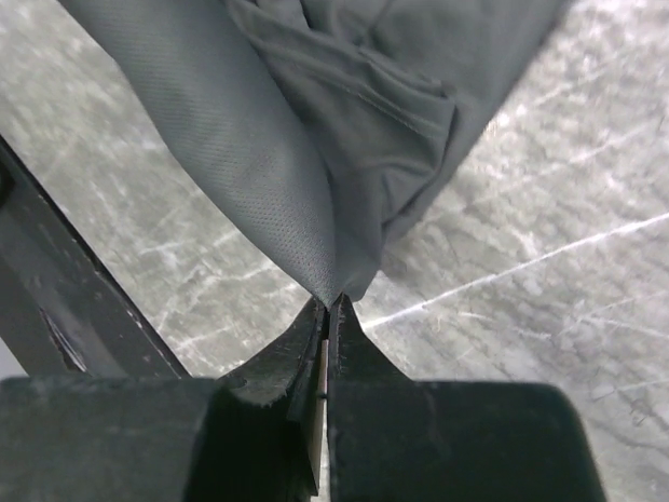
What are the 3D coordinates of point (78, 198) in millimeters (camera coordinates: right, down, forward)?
(-193, -40, 323)

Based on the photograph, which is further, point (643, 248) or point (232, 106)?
point (643, 248)

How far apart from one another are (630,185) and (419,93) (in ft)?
0.363

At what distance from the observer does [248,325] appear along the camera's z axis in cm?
27.8

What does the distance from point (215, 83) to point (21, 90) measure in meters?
0.285

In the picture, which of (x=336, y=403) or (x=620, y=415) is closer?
(x=336, y=403)

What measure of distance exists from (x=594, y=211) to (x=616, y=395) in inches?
3.65

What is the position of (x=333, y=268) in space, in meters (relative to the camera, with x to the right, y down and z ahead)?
(0.000, 0.006, 0.141)

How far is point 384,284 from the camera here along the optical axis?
0.243m

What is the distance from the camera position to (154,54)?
0.472 ft

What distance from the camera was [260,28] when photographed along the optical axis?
233 mm

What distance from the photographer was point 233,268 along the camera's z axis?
0.279 m

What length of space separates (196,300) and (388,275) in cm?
13.6

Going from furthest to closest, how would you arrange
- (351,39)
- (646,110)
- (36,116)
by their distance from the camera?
1. (36,116)
2. (351,39)
3. (646,110)

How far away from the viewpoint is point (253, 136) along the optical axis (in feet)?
0.480

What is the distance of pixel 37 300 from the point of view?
13.40 inches

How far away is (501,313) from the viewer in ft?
0.729

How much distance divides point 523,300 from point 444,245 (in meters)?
0.050

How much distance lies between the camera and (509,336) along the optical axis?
0.222m

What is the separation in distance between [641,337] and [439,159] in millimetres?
131

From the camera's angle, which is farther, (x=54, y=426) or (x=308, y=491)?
(x=308, y=491)

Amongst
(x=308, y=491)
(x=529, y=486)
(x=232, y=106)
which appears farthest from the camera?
(x=232, y=106)

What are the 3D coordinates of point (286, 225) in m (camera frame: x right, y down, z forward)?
(-0.016, -0.008, 0.138)
